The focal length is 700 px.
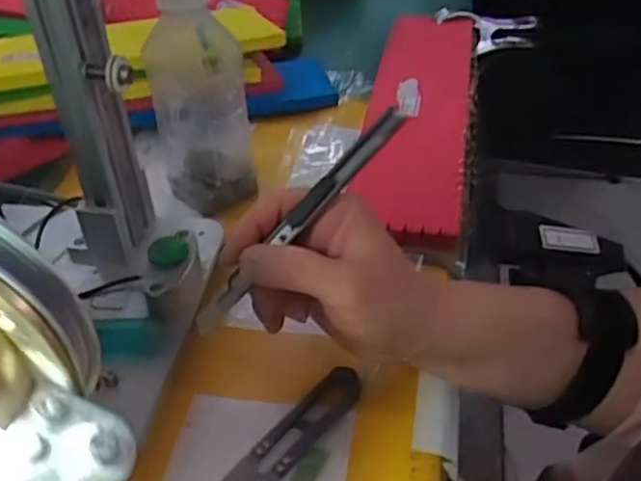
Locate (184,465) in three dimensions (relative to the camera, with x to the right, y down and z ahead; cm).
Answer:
(-6.8, 11.2, 35.2)

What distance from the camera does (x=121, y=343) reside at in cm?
37.7

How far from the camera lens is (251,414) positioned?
37.0 centimetres

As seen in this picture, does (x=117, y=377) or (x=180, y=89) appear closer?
(x=117, y=377)

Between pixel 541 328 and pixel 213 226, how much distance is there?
214 mm

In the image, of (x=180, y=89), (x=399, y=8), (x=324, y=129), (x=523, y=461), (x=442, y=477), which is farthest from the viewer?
(x=399, y=8)

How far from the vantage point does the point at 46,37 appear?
0.360 metres

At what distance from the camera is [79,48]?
0.367 m

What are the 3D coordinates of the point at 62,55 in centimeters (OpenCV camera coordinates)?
(-13.7, -9.8, 36.5)

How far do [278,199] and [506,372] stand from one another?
14.6 cm

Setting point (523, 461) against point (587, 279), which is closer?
point (587, 279)

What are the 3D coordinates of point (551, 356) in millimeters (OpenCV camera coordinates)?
(116, 58, 357)

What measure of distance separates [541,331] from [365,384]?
3.79 inches

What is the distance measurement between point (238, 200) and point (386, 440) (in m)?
0.220

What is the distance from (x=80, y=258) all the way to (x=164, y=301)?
0.085 metres

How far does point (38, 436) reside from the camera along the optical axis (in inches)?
8.05

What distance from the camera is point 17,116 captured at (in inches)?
21.22

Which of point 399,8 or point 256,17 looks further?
point 399,8

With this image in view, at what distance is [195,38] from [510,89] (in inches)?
32.69

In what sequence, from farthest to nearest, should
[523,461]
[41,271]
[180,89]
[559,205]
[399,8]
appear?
[559,205], [399,8], [523,461], [180,89], [41,271]

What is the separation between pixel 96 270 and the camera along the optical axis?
43.1 cm

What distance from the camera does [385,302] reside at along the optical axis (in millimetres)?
331

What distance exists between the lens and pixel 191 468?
1.147 feet
